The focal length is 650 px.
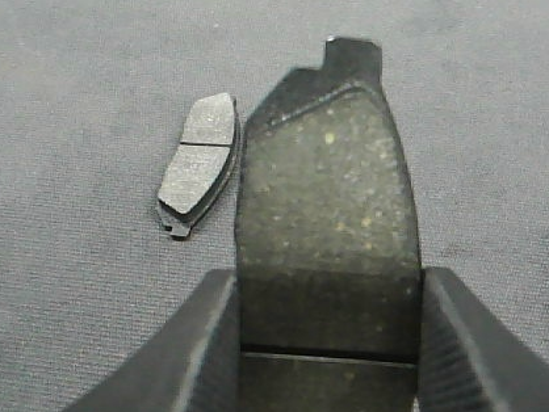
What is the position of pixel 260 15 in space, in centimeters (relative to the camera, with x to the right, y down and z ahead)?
(-1.1, -15.1, 50.6)

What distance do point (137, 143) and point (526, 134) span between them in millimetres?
250

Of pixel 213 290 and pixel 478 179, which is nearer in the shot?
pixel 213 290

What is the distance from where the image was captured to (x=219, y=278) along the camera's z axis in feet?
0.369

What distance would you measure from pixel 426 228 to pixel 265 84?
161 mm

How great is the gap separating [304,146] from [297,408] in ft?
0.157

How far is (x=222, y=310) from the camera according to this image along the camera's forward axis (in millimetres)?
102

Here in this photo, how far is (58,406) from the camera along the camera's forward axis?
1.070 feet

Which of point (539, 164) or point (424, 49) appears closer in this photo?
point (539, 164)

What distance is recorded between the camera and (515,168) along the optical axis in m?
0.388

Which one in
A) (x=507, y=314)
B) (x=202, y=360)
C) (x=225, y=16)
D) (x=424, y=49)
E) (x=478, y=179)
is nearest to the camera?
(x=202, y=360)

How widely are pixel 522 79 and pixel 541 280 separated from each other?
163 mm

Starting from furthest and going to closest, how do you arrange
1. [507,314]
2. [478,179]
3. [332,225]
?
[478,179]
[507,314]
[332,225]

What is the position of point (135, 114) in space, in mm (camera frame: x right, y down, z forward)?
(-93, -62, 444)

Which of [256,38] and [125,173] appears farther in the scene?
[256,38]

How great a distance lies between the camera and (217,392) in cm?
10.1

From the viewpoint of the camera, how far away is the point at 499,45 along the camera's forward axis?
1.513 ft

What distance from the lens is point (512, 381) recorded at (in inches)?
3.15

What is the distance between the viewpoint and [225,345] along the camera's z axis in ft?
0.341

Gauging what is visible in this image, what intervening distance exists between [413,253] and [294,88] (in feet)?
0.131

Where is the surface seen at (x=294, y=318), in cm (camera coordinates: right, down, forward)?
(0.4, 2.0, 11.6)

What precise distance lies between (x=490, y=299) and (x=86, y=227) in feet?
0.753

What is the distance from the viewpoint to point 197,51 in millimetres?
481
